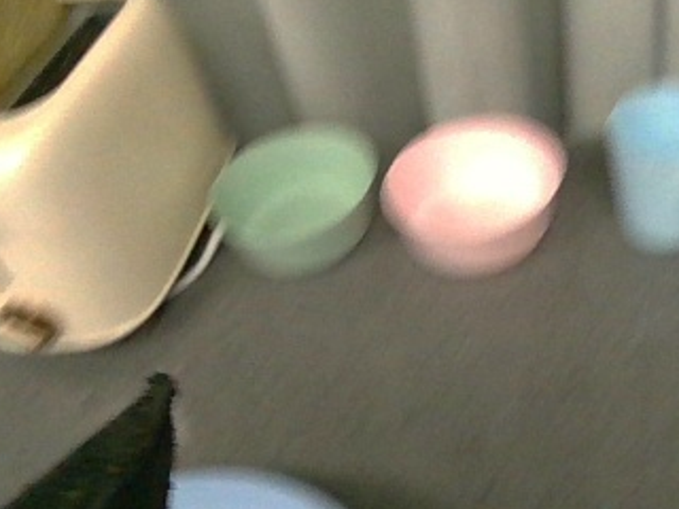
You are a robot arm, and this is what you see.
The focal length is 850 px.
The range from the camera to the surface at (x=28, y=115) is 495 millimeters.
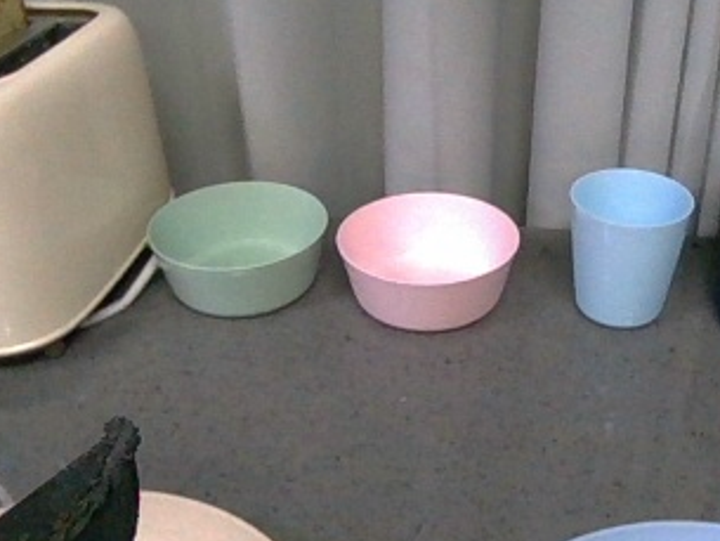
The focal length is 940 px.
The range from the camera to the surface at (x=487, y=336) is 587 millimeters.
